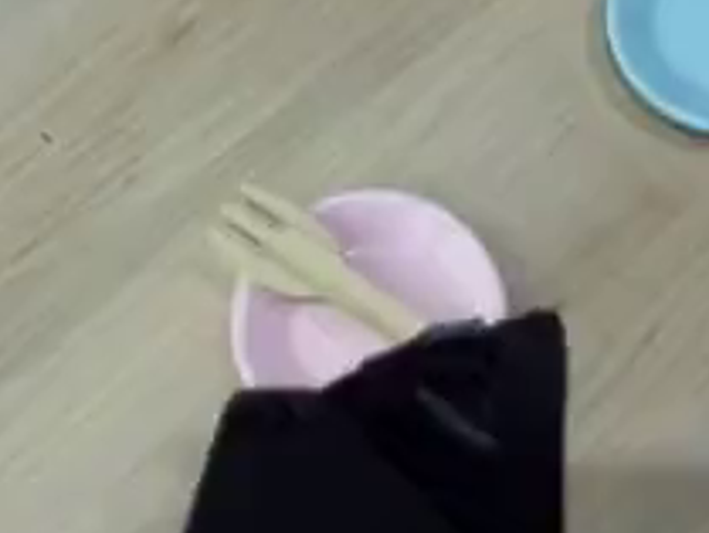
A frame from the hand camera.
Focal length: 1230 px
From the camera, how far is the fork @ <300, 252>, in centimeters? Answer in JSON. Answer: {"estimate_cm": 36.2}
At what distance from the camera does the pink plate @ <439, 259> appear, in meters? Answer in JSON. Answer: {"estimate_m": 0.369}
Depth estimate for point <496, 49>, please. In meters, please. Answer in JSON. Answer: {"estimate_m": 0.393}
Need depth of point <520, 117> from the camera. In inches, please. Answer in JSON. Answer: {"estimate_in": 15.2}
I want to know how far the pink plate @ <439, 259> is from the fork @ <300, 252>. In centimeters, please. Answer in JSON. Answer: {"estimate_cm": 4.1}
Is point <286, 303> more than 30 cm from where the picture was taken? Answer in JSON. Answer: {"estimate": true}
